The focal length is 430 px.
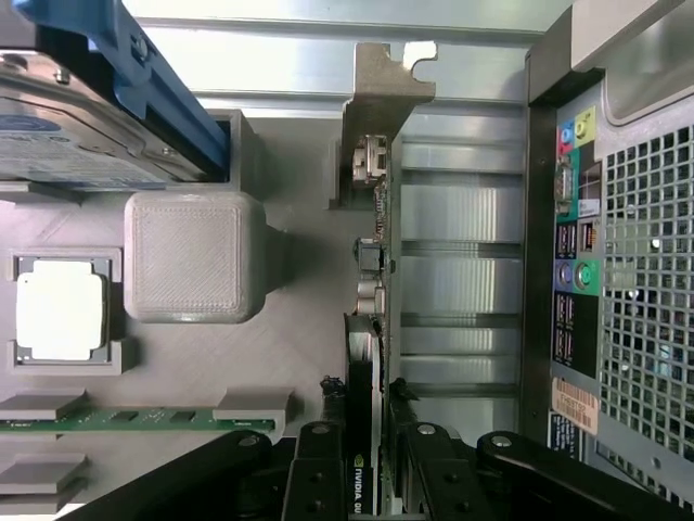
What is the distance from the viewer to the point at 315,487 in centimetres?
8.1

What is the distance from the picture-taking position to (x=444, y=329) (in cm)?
24.1

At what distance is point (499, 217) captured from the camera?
240 mm

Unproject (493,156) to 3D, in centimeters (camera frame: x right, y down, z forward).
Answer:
(8.3, -6.1, 24.0)

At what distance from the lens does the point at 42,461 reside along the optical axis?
0.223 m

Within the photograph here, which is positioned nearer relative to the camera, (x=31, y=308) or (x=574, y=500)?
(x=574, y=500)

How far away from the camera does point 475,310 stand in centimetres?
24.1

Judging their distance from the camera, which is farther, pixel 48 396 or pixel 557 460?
pixel 48 396

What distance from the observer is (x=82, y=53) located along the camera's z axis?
87mm

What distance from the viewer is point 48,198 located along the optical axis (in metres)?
0.205

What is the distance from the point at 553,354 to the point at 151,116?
0.696 ft

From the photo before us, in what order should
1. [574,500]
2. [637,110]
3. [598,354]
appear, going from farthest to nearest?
[598,354], [637,110], [574,500]

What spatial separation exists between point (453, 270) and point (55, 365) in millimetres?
216

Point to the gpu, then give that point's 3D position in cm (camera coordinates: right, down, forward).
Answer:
(363, 435), at (0.6, 5.6, 14.0)

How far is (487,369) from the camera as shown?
0.792ft

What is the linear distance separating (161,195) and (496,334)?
202 millimetres

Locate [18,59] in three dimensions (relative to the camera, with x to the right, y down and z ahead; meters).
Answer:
(-0.063, -0.040, 0.081)
